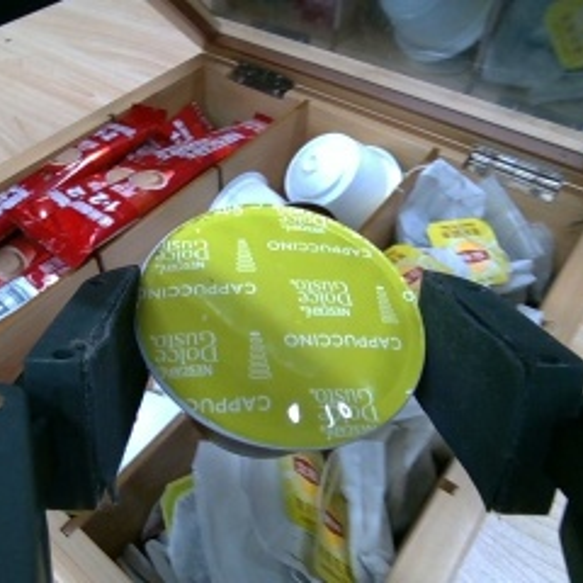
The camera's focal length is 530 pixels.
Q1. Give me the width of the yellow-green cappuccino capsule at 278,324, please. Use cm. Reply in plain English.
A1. Measured across, the yellow-green cappuccino capsule at 278,324 comes to 4.7 cm.

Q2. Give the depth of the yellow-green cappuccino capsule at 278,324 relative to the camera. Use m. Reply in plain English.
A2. From the lens, the yellow-green cappuccino capsule at 278,324 is about 0.082 m away.

